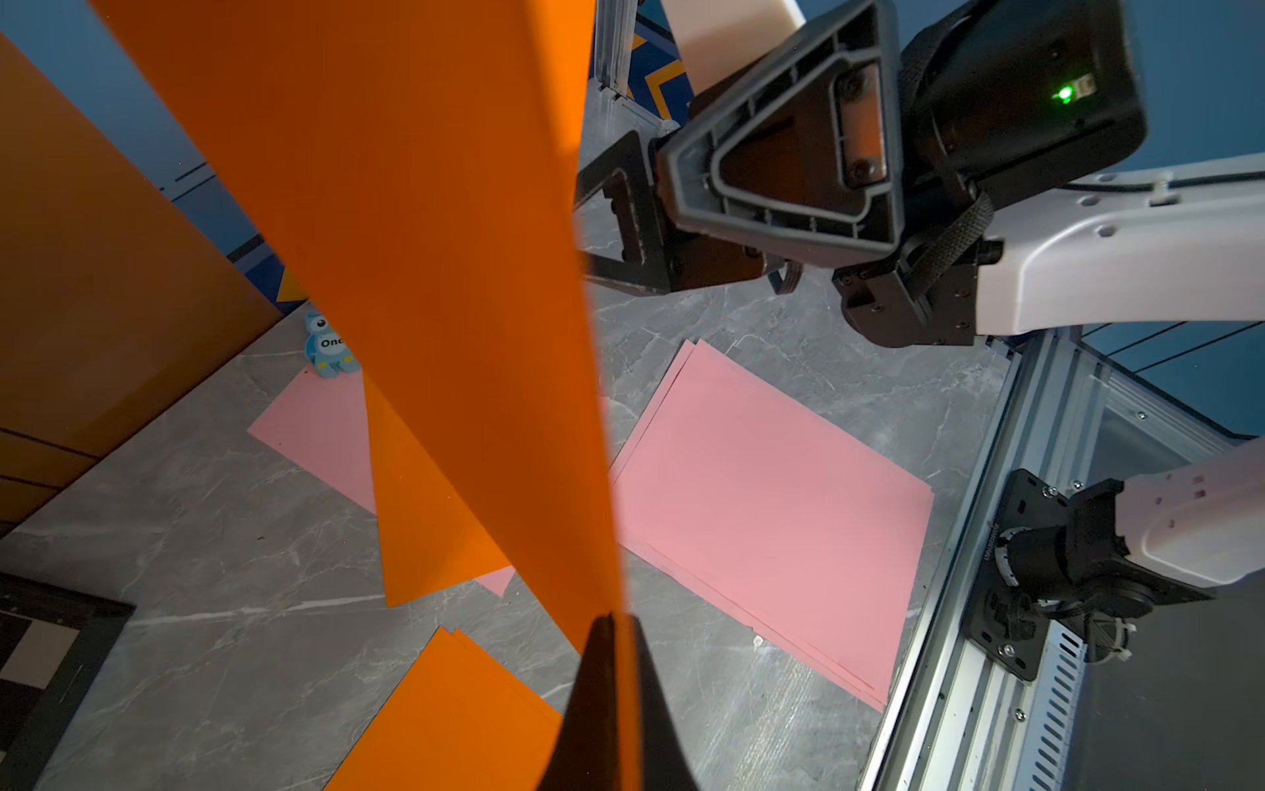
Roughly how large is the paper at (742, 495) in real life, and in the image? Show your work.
True size ≈ 31.7 cm
Opposite edges: (636, 428), (908, 600)
Size in the image = √((908 - 636)² + (600 - 428)²) = 322 px
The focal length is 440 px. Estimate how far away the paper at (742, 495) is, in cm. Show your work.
Depth = focal length · true size / size in the image = 440 · 31.7 / 322 = 43.3 cm
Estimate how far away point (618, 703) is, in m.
0.069
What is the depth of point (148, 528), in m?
0.394
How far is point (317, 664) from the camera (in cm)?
36.9
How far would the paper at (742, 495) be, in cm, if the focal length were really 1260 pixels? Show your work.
Depth = focal length · true size / size in the image = 1260 · 31.7 / 322 = 124.0 cm
